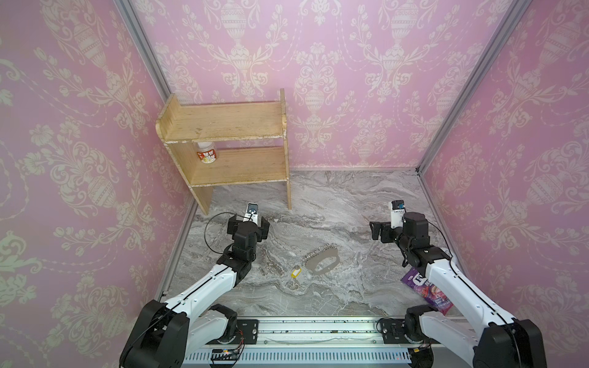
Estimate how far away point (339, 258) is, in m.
0.914
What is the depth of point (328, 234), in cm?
98.3
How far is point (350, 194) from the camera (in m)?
1.129
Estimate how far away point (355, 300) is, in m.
0.811
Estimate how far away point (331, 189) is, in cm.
115.1
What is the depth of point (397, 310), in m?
0.792
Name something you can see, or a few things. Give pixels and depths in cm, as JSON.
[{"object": "yellow key tag", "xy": [295, 273], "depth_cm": 87.3}]
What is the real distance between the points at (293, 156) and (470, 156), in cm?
78.4
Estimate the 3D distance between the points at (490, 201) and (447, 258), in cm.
42.7
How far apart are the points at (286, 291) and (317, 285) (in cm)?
11.8
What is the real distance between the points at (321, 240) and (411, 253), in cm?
40.5
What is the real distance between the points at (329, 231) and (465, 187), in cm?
59.7
